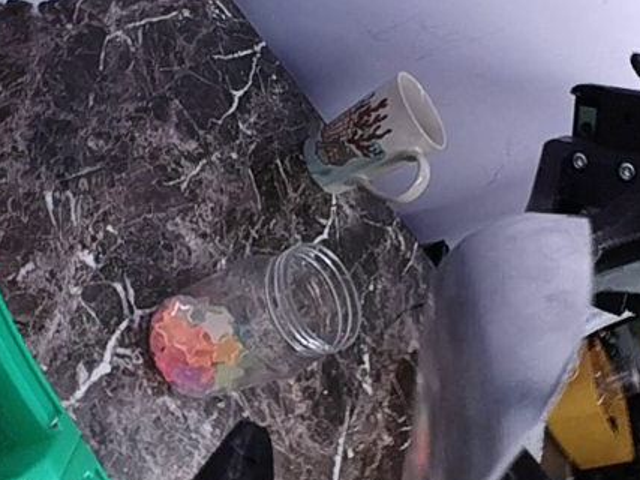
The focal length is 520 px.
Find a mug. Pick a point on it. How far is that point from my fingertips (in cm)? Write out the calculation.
Where the fingertips would meet: at (370, 441), depth: about 9.2 cm
Mug: at (391, 128), depth: about 51.2 cm
Ahead = object depth - fingertip depth = 51.2 - 9.2 = 42.0 cm
Right of the fingertips: about 3.2 cm
Down from the fingertips: about -9.4 cm
Distance = sqrt(ahead^2 + right^2 + down^2) = sqrt(42.0^2 + 3.2^2 + (-9.4)^2) = 43.2 cm
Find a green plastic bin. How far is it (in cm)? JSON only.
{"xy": [21, 467], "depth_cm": 15.1}
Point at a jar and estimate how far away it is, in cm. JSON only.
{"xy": [269, 315], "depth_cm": 25.1}
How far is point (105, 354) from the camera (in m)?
0.27
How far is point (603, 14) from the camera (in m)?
0.58
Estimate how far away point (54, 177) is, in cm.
29.8
